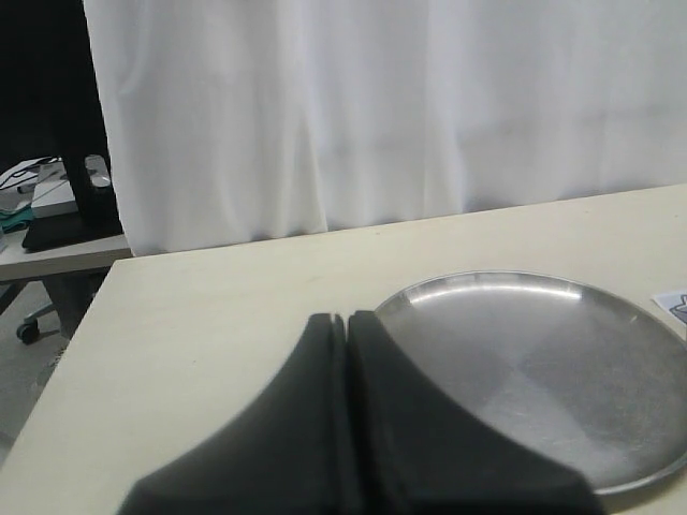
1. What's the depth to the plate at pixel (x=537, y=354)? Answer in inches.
About 17.1 inches.
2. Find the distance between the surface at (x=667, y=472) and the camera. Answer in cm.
About 31.8 centimetres.
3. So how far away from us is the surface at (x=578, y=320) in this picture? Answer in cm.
About 47.4 centimetres.
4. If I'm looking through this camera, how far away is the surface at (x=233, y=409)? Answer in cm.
About 41.2 centimetres.
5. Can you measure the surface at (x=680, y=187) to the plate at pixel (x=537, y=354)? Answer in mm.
About 467 millimetres.
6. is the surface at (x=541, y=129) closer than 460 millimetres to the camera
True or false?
False.
